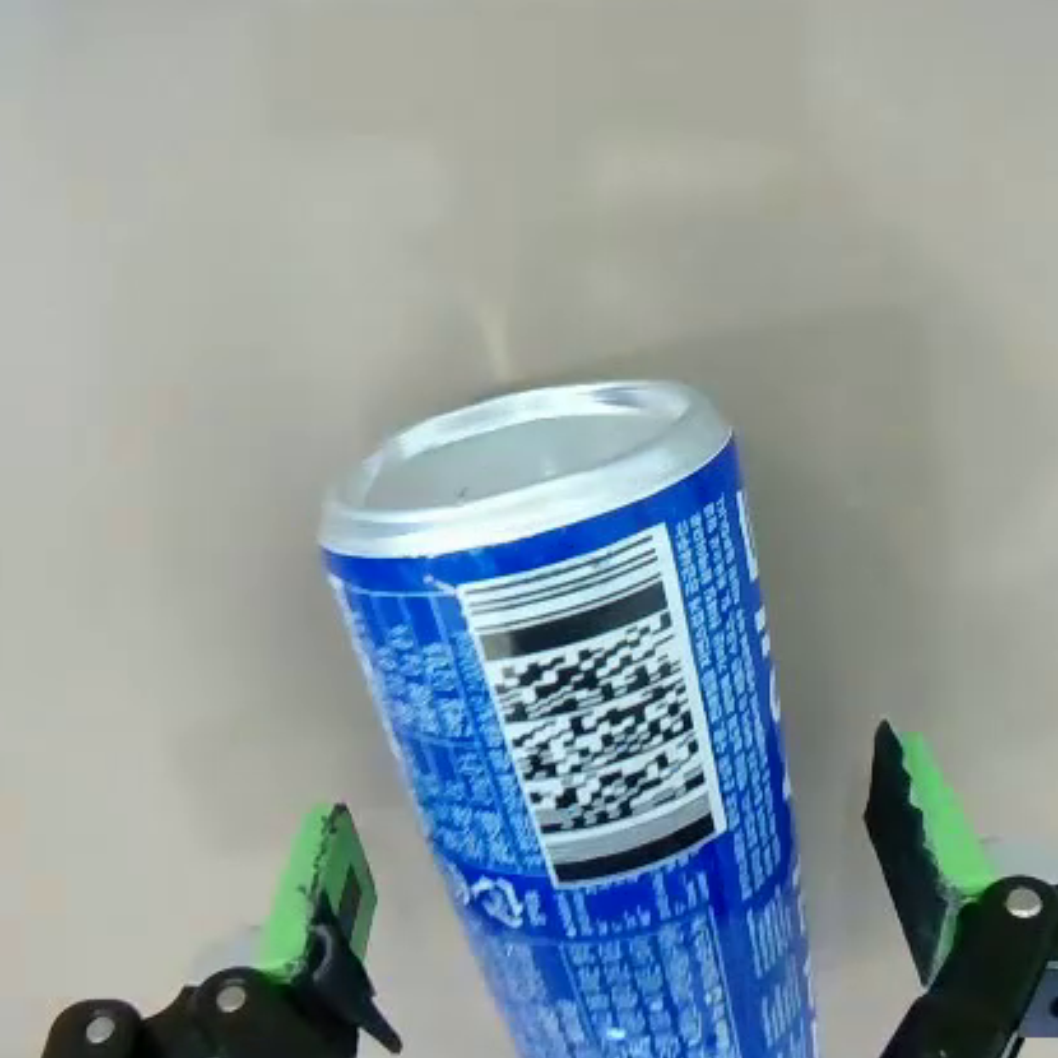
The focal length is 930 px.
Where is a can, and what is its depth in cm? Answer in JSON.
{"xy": [569, 753], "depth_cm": 9.6}
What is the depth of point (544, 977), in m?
0.11
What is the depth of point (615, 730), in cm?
9.6
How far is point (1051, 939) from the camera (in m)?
0.09
